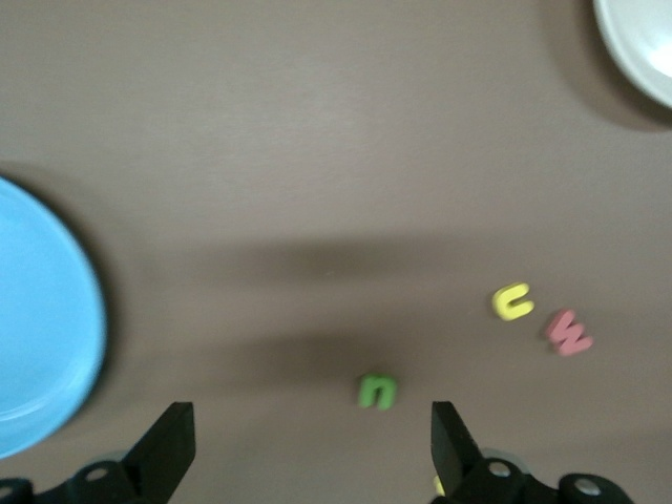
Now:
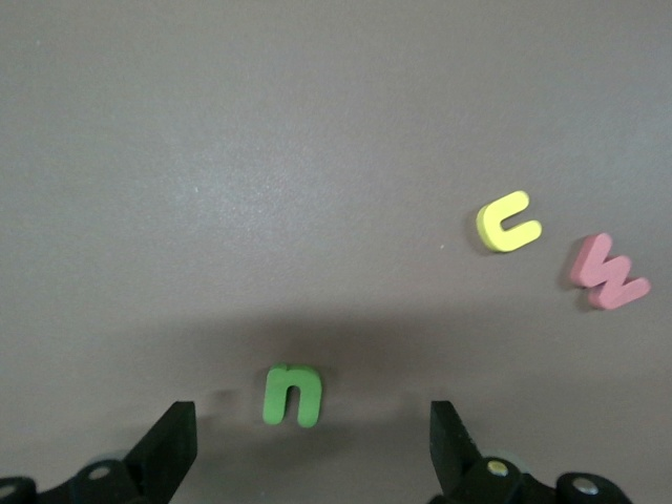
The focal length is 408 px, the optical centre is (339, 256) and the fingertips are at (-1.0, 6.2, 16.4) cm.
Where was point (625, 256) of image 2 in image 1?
[581, 323]
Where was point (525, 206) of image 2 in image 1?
[526, 292]
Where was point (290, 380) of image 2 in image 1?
[378, 383]
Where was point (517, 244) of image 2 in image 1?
[517, 315]
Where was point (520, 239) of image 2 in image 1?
[519, 313]
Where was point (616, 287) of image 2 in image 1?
[572, 342]
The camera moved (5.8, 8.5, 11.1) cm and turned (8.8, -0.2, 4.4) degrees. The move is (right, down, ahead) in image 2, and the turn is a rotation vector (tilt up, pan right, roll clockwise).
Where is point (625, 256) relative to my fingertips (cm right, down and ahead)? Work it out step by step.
In image 1: (581, 323)
Lens distortion: small
Without the rotation = (581, 323) rotated by (-8.8, 0.2, -4.4) degrees = (598, 370)
Parallax in y = 370 - 256 = 114 px
Pixels from centre = 370 - 256 = 114 px
Depth = (focal length * move down - pixels from centre * move ahead) / parallax = (408 * 8.5 - 114 * 11.1) / 114 = (3468 - 1265.4) / 114 = 2202.6 / 114 = 19.3 cm
Right of the camera: about 13.7 cm
Down from the camera: about 0.0 cm
From the fingertips = (right, down, depth) - fingertips = (13.7, 0.0, 19.3) - (-1.0, 6.2, 16.4) = (14.7, -6.2, 2.9) cm
Between the fingers? no
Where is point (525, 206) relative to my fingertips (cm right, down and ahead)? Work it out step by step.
In image 1: (526, 292)
Lens distortion: small
Without the rotation = (526, 292) rotated by (-8.8, 0.2, -4.4) degrees = (537, 341)
Parallax in y = 341 - 206 = 135 px
Pixels from centre = 341 - 256 = 85 px
Depth = (focal length * move down - pixels from centre * move ahead) / parallax = (408 * 8.5 - 85 * 11.1) / 135 = (3468 - 943.5) / 135 = 2524.5 / 135 = 18.7 cm
Right of the camera = (x - centre x) * depth / focal length = (525 - 339) * 18.7 / 408 = 8.5 cm
Down from the camera = (y - centre y) * depth / focal length = (206 - 256) * 18.7 / 408 = -2.3 cm
From the fingertips = (right, down, depth) - fingertips = (8.5, -2.3, 18.7) - (-1.0, 6.2, 16.4) = (9.5, -8.5, 2.3) cm
Between the fingers? no
